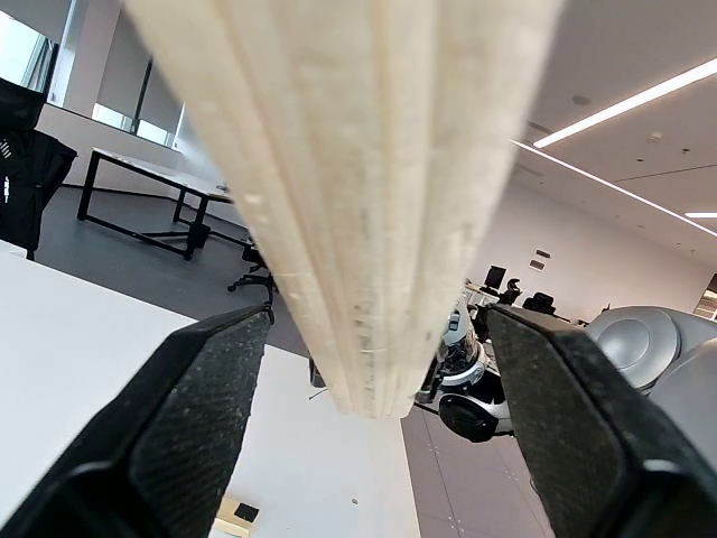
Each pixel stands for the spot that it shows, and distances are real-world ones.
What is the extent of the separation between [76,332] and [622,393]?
60.7 centimetres

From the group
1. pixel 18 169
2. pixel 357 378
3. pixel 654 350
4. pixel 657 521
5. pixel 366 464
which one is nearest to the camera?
pixel 657 521

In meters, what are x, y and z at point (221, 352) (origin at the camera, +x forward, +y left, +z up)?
(0.072, 0.031, -0.013)

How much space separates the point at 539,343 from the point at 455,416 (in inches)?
13.38

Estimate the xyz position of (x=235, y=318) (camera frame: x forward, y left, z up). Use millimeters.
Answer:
(81, 32, -7)

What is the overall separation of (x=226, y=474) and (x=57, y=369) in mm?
464

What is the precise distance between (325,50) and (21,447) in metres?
0.424

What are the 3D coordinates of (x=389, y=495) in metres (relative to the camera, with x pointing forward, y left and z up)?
(0.424, -0.025, -0.254)

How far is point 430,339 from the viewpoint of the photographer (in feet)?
0.338

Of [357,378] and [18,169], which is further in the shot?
[18,169]

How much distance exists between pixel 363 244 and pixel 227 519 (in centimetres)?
33.4

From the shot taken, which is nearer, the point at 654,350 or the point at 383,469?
the point at 654,350

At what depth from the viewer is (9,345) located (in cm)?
39.5

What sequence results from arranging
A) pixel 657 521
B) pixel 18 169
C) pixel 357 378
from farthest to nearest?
1. pixel 18 169
2. pixel 357 378
3. pixel 657 521

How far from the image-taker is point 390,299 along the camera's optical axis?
0.085 meters

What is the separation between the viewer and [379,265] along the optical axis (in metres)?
0.076

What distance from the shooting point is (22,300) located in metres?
0.484

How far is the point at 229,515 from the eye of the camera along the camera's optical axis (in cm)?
30.4

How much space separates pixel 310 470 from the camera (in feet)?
1.343

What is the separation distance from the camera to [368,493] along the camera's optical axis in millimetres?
414

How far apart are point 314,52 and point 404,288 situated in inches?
1.99

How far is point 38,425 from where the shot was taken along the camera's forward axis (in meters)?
0.321

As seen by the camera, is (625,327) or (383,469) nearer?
(625,327)
